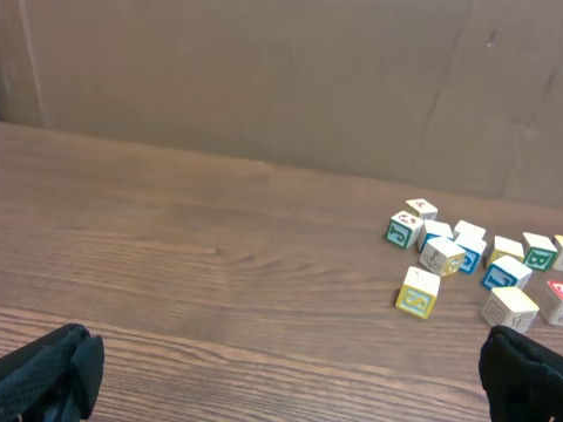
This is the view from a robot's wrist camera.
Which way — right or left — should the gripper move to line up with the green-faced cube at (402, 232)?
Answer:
right
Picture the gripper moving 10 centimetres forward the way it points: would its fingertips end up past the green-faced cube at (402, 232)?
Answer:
No
